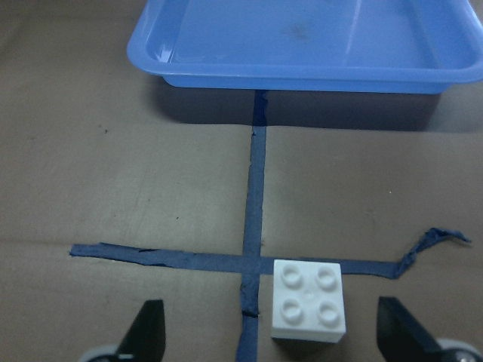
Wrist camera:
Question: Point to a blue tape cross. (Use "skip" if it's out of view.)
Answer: x=252, y=264

